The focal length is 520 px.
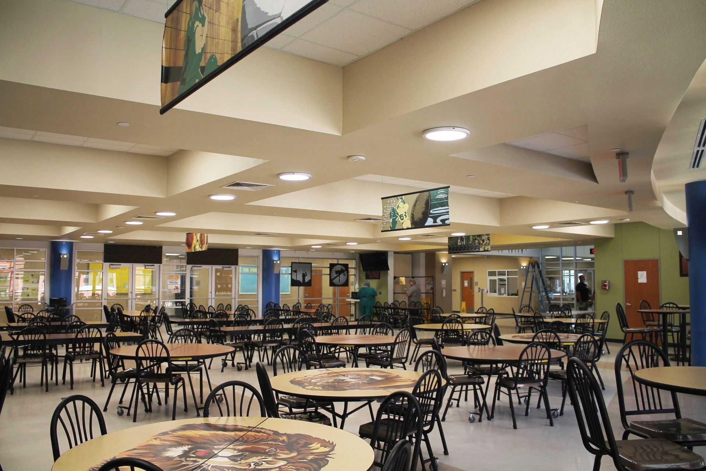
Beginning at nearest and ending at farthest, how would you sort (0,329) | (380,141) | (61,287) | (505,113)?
1. (505,113)
2. (380,141)
3. (0,329)
4. (61,287)

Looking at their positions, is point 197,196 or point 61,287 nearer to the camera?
point 197,196

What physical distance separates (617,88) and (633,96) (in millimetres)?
258

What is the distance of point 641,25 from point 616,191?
16.8 ft

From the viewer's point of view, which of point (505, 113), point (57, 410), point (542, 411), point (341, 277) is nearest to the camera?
point (57, 410)

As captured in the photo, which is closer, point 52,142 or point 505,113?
point 505,113

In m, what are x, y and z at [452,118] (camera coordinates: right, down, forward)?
(0.67, -0.78, 3.47)

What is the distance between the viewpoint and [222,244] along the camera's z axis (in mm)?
15766

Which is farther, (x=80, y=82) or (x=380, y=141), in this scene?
(x=380, y=141)

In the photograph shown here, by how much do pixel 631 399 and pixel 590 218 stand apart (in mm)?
3829

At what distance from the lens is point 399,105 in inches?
134

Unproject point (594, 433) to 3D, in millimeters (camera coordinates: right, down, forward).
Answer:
(1433, 1173, 3068)

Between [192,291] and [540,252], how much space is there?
1386 cm

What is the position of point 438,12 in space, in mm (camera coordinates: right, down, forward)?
(505, -1311, 3039)

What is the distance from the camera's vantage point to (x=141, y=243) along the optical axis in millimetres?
16391

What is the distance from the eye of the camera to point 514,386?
215 inches

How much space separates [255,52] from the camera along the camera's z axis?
3.47 meters

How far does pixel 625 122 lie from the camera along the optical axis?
3723 mm

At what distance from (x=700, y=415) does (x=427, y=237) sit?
817 centimetres

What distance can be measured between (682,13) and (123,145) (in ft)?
19.0

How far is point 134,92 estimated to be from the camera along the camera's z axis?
10.3 ft

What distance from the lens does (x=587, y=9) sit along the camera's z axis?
252cm

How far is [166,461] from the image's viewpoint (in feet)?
7.46
